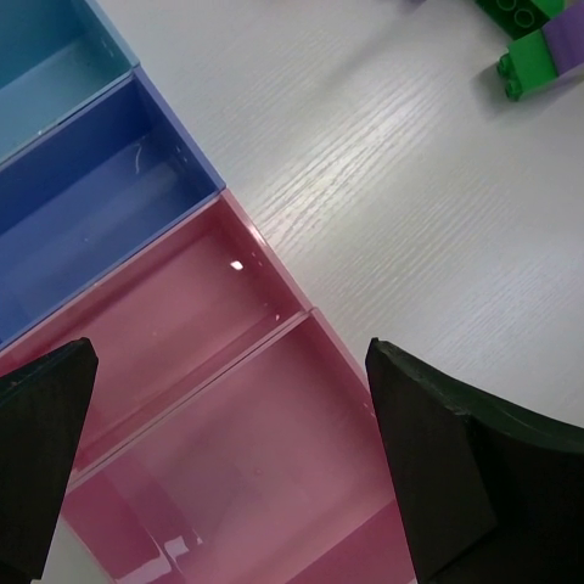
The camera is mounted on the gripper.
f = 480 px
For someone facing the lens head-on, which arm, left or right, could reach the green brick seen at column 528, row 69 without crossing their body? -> Left.
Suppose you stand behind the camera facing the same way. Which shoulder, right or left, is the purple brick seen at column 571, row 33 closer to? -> Right.
